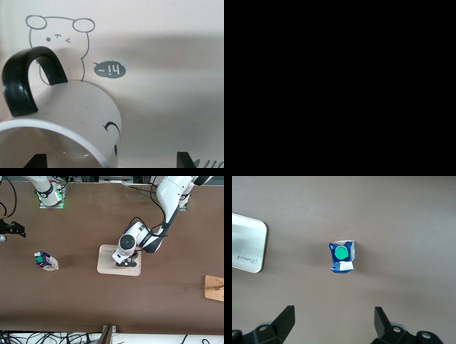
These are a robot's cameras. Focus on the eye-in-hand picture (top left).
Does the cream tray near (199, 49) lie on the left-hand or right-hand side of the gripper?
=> Right.
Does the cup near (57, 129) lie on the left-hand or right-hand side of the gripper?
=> Left.
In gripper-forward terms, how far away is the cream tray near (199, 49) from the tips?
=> 3.2 centimeters.
